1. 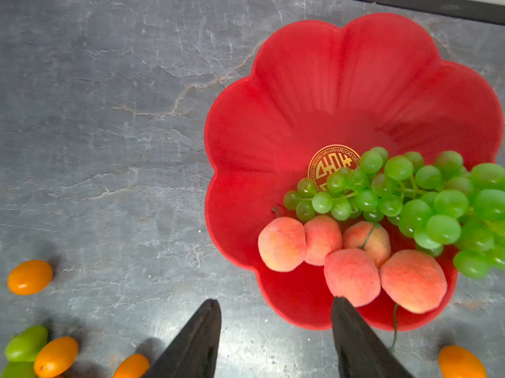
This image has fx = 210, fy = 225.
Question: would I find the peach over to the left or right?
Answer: Right

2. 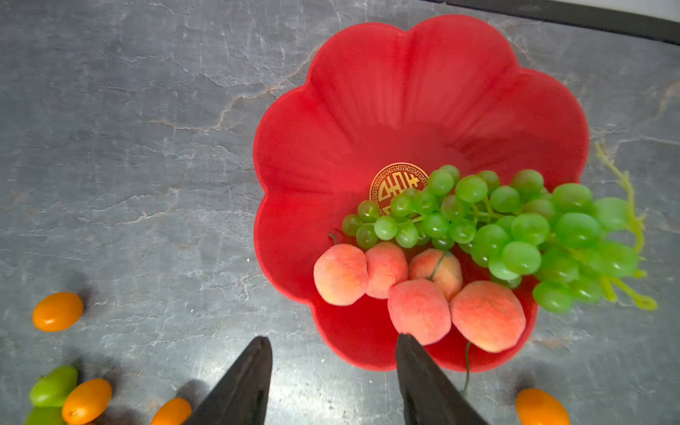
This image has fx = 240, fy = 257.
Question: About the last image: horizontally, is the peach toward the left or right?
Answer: Right

